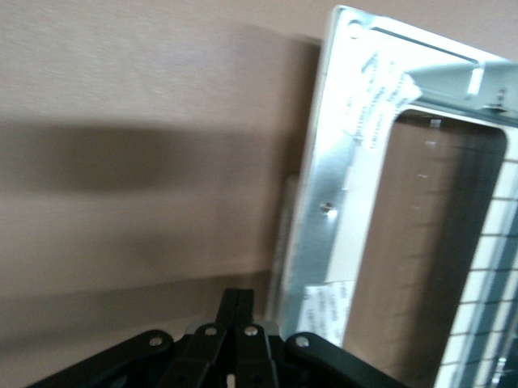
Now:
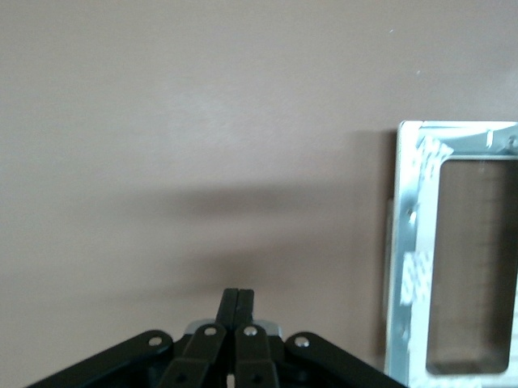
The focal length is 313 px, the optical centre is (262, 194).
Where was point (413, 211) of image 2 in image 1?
[334, 204]
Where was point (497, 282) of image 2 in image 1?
[419, 310]
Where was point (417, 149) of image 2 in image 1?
[361, 74]
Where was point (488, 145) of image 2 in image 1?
[470, 94]
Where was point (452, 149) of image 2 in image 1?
[419, 91]
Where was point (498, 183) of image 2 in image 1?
[447, 167]
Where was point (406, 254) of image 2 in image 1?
[310, 288]
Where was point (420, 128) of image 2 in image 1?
[372, 29]
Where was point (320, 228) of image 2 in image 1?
[148, 223]
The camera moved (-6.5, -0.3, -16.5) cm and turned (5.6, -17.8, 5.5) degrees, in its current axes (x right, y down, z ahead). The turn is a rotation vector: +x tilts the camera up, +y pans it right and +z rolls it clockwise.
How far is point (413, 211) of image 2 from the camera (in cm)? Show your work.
Match in image 1: (334, 204)
Lens distortion: small
With the camera's turn undone = (334, 204) rotated by (-5.6, 17.8, -5.5) degrees = (452, 225)
Parallax in x = 452 - 413 = 39 px
Pixels from centre = 452 - 262 = 190 px
Depth = (focal length * move right - pixels from centre * move ahead) / parallax = (313 * (-6.5) - 190 * (-16.5)) / 39 = (-2034.5 - (-3135)) / 39 = 1100.5 / 39 = 28.2 cm
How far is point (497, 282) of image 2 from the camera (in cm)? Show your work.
Match in image 1: (419, 310)
Lens distortion: small
With the camera's turn undone = (419, 310) rotated by (-5.6, 17.8, -5.5) degrees = (599, 357)
Parallax in x = 599 - 497 = 102 px
Pixels from centre = 599 - 262 = 337 px
Depth = (focal length * move right - pixels from centre * move ahead) / parallax = (313 * (-6.5) - 337 * (-16.5)) / 102 = (-2034.5 - (-5560.5)) / 102 = 3526 / 102 = 34.6 cm
